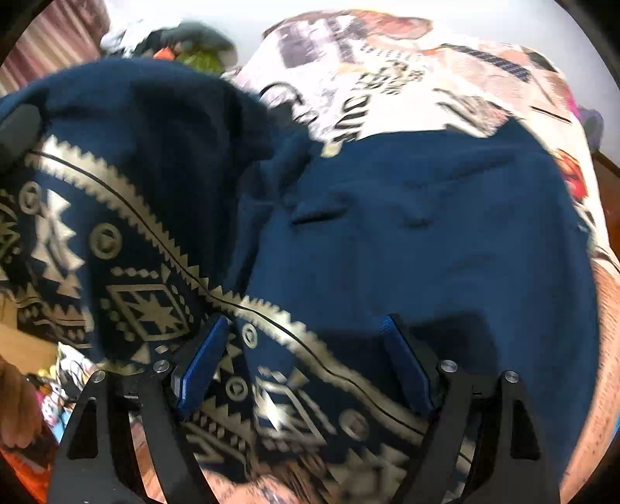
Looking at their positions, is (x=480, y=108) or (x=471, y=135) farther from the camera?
(x=480, y=108)

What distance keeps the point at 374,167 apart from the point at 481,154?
87 mm

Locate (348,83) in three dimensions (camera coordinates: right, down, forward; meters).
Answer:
(0.061, -0.232, 0.255)

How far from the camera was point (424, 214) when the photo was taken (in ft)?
0.429

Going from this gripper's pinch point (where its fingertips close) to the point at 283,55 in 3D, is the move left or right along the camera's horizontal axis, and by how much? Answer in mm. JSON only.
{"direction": "left", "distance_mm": 38}

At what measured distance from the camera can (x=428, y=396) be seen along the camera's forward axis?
0.060 metres

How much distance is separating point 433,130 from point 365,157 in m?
0.065

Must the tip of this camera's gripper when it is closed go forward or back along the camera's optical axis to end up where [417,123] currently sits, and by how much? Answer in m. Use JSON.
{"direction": "forward", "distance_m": 0.035}

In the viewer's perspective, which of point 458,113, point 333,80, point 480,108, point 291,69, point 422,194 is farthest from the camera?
point 291,69

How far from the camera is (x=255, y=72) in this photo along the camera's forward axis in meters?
0.337

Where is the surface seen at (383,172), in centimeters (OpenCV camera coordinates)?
(5.9, -6.1, 15.9)

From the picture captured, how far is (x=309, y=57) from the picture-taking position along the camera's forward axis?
315mm

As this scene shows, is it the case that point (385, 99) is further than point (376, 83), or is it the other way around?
point (376, 83)

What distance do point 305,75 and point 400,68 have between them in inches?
6.41

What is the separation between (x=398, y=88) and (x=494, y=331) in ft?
0.814

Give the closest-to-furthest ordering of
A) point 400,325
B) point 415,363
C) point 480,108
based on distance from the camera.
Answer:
point 415,363
point 400,325
point 480,108

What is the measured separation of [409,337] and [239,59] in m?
1.681

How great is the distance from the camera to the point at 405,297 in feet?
0.377

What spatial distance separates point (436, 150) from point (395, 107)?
7.4 centimetres

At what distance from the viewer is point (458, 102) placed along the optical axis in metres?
0.173

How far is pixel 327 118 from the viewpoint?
254mm

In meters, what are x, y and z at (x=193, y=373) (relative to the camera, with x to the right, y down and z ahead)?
(-0.037, 0.040, 0.069)

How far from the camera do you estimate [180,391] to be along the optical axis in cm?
6.1

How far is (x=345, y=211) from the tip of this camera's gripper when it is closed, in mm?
73

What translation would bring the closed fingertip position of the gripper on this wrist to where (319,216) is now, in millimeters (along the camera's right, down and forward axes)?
(10, -62, 22)

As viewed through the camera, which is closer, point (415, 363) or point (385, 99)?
point (415, 363)

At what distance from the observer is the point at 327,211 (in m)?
0.149
